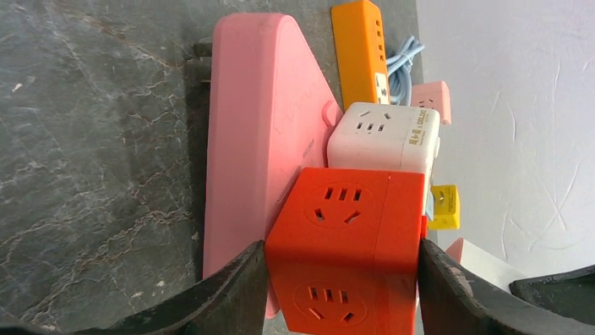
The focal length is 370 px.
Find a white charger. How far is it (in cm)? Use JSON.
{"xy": [385, 134], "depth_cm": 20.3}
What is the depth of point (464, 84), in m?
0.72
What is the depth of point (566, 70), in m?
0.66
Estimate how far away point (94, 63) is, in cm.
12.7
